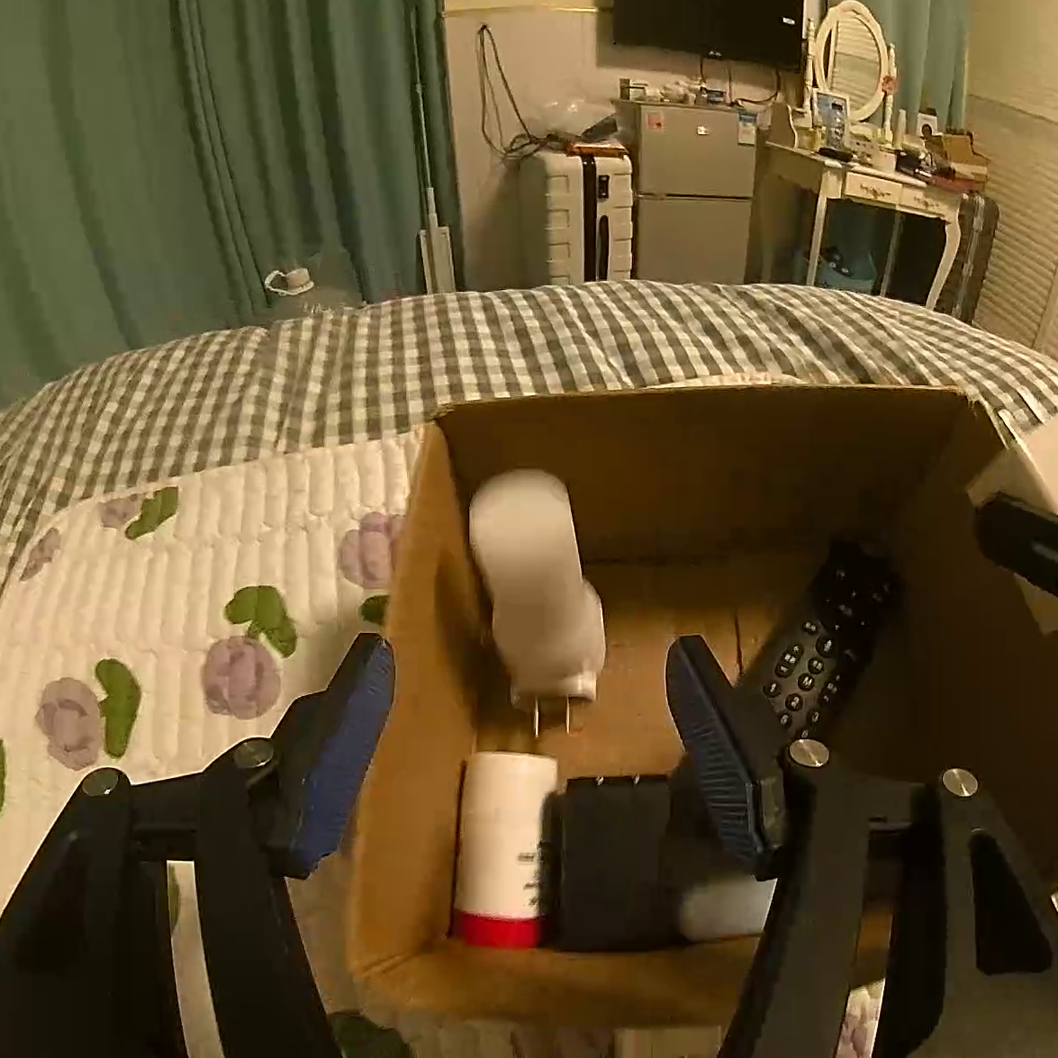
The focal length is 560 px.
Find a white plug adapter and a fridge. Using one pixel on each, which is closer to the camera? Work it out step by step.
White plug adapter: at (536, 599), depth ≈ 17.9 cm
Fridge: at (694, 193), depth ≈ 146.0 cm
Compare the depths: 17.9 < 146.0
Answer: white plug adapter
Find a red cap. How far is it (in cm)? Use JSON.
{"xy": [500, 931], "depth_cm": 14.9}
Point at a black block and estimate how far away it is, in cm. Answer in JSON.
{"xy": [612, 861], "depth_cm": 15.6}
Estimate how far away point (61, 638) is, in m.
0.211
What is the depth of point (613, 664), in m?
0.234
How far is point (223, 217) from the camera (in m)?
1.597
